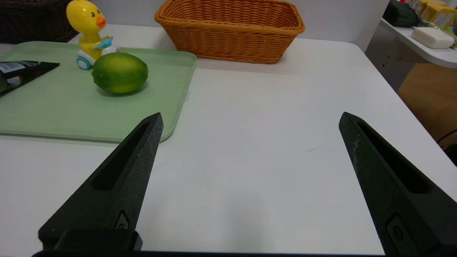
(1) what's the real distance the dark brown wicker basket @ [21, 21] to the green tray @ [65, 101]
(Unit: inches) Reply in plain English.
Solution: Straight line: 9.5 inches.
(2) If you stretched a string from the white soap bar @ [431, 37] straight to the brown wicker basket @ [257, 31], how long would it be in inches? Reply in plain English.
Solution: About 20.9 inches apart.
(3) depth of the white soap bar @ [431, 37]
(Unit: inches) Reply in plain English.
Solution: Approximately 24.3 inches.
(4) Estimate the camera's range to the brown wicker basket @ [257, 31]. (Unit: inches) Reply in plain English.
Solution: 16.7 inches from the camera.
